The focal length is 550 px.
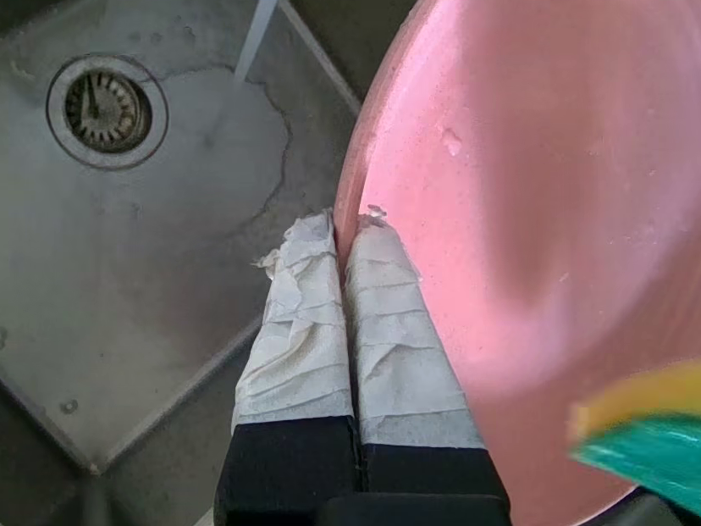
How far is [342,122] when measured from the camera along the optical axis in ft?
2.108

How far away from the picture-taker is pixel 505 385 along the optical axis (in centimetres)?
20.0

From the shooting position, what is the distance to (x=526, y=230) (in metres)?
0.190

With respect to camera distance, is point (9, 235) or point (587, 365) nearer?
point (587, 365)

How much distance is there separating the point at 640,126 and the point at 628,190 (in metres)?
0.022

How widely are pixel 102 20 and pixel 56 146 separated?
14.3 centimetres

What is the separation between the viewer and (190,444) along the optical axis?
1.488 feet

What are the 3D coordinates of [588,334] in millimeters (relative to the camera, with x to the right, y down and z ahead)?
(88, 27, 218)

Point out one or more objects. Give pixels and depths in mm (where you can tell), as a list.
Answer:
- plate (566, 184)
- sink (16, 269): 482 mm
- drain (107, 110): 532 mm

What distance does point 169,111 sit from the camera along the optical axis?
22.01 inches

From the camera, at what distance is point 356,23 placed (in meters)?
0.559

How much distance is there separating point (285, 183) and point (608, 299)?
437mm

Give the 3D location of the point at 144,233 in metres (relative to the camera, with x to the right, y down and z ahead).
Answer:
(-0.210, -0.030, 0.537)

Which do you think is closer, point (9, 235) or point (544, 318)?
point (544, 318)

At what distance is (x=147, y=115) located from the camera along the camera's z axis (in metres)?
0.549

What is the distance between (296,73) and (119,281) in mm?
306

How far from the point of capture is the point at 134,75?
54.6 centimetres
